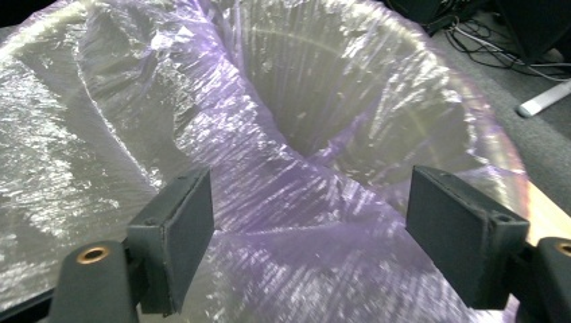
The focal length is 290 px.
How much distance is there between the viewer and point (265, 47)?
19.0cm

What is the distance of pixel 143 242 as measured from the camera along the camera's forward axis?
2.52 inches

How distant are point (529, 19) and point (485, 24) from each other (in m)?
0.290

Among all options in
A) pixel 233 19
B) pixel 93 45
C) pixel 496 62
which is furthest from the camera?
pixel 496 62

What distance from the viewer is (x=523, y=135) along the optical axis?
127.4cm

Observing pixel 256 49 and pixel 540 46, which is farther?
pixel 540 46

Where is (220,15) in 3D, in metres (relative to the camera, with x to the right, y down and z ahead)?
(-0.040, -0.092, 0.181)

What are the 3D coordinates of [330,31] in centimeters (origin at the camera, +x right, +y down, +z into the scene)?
(2.7, -7.7, 17.1)

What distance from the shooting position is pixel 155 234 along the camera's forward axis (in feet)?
0.208

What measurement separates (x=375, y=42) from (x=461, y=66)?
5.285 feet

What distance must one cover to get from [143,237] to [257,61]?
15.5 centimetres

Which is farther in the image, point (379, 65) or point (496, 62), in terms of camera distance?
point (496, 62)

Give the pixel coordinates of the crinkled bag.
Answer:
[283,155]

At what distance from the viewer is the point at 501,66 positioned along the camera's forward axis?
4.905 ft

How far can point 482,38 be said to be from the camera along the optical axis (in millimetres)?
1575

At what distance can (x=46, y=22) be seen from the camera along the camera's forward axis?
0.143m

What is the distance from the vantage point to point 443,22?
1499 millimetres

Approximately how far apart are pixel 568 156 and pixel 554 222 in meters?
1.274
